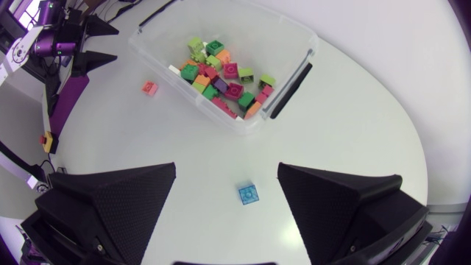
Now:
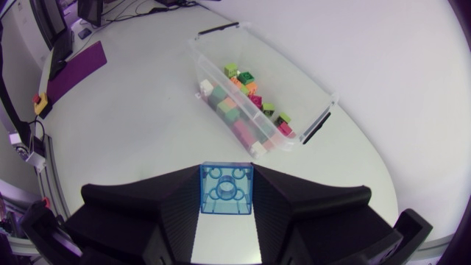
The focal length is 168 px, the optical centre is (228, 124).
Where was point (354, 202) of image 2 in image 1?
on the gripper
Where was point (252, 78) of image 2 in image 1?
[221, 45]
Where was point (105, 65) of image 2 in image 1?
[88, 84]
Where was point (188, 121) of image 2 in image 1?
[167, 113]
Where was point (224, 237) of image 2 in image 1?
[225, 225]
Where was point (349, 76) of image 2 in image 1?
[339, 12]
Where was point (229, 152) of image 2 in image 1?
[214, 133]
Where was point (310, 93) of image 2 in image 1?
[285, 45]
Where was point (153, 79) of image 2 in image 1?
[129, 81]
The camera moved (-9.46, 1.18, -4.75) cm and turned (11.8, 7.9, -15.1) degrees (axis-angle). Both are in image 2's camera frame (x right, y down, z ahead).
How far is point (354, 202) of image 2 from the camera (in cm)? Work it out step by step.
In image 1: it moves with the camera, so can't triangulate
Depth by eye ≈ 3.8 cm
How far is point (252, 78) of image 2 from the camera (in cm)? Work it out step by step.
In image 1: (221, 45)
Lens distortion: too large to triangulate
Depth by eye ≈ 44.4 cm
